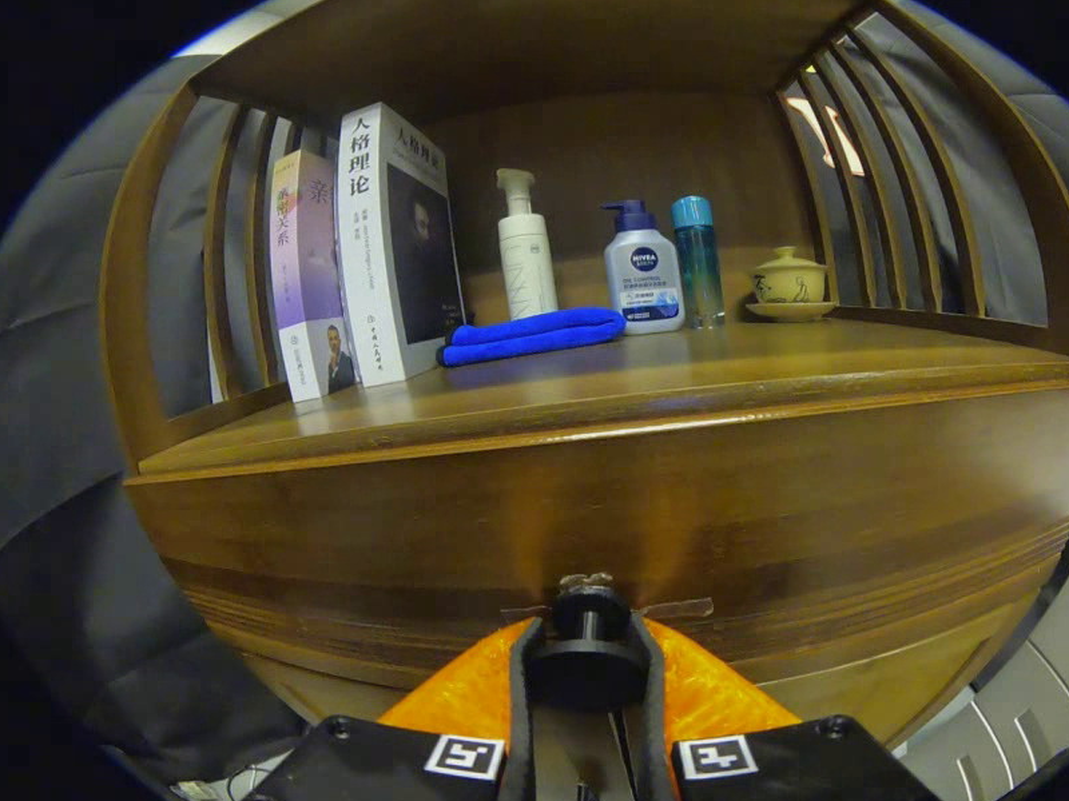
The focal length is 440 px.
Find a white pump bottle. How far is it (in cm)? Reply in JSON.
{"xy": [523, 244], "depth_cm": 33.0}
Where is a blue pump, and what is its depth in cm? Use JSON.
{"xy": [642, 274], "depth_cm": 33.1}
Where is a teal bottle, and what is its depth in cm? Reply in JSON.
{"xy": [696, 256], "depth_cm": 33.9}
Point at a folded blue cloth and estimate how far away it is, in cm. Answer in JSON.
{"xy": [532, 335], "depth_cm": 30.6}
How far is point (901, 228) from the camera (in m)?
0.253
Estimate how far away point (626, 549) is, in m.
0.136
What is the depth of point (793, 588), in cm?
13.7
